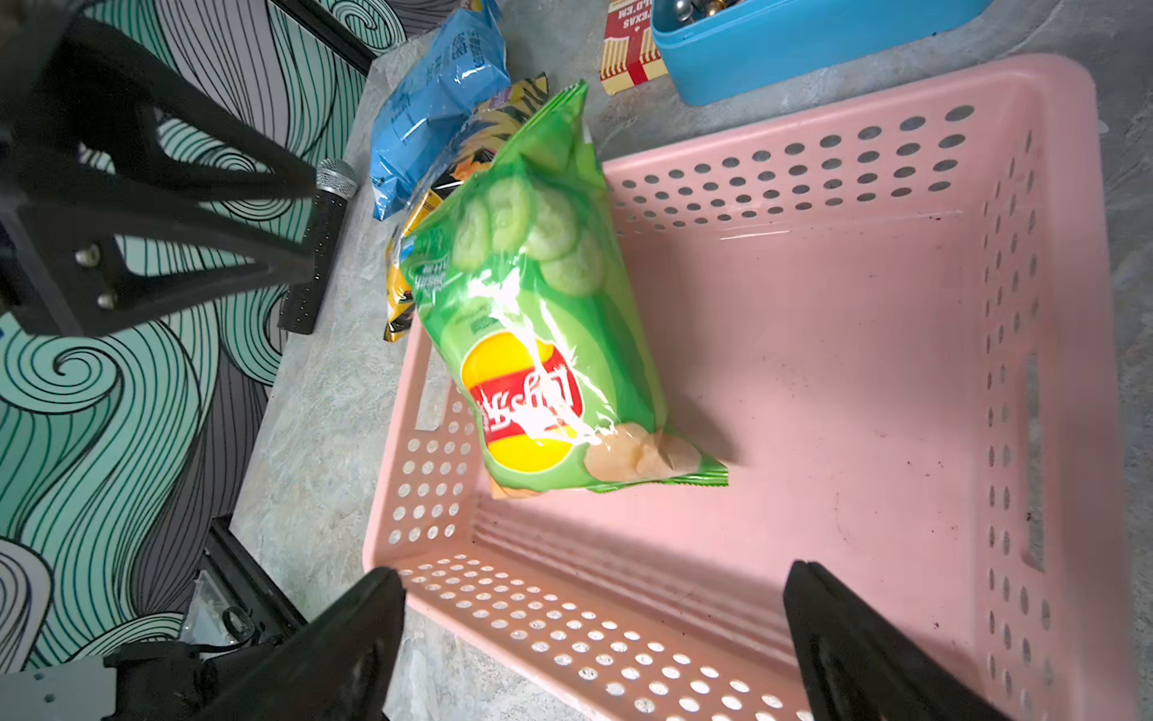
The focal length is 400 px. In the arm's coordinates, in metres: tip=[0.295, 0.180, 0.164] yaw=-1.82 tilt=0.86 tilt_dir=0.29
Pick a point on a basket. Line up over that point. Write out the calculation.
Basket: pixel (866, 251)
Where the gripper would land: (736, 518)
Gap right in the image ≈ 0.079 m
Gap up in the image ≈ 0.132 m
Image right, in the arm's axes = (cos(yaw), sin(yaw)) = (cos(-1.82), sin(-1.82)) = (-0.247, -0.969)
Image up, in the arm's axes = (-sin(yaw), cos(yaw)) = (0.969, -0.247)
Move = gap right × image right + gap up × image up = 0.079 × (-0.247, -0.969) + 0.132 × (0.969, -0.247) = (0.108, -0.109) m
Target = tip + move = (0.295, 0.180) + (0.108, -0.109) = (0.403, 0.071) m
Distance to move = √(0.108² + (-0.109)²) = 0.153 m
Already lined up (within 0.02 m)? 0.153 ≥ 0.02, so no
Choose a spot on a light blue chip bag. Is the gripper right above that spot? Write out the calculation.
Light blue chip bag: pixel (458, 76)
Where the gripper would land: (736, 518)
Gap right in the image ≈ -0.204 m
Gap up in the image ≈ 0.346 m
Image right, in the arm's axes = (cos(yaw), sin(yaw)) = (cos(-1.82), sin(-1.82)) = (-0.247, -0.969)
Image up, in the arm's axes = (-sin(yaw), cos(yaw)) = (0.969, -0.247)
Move = gap right × image right + gap up × image up = -0.204 × (-0.247, -0.969) + 0.346 × (0.969, -0.247) = (0.386, 0.112) m
Target = tip + move = (0.295, 0.180) + (0.386, 0.112) = (0.681, 0.292) m
Distance to move = √(0.386² + 0.112²) = 0.402 m
Lined up (within 0.02 m)? 0.402 ≥ 0.02, so no
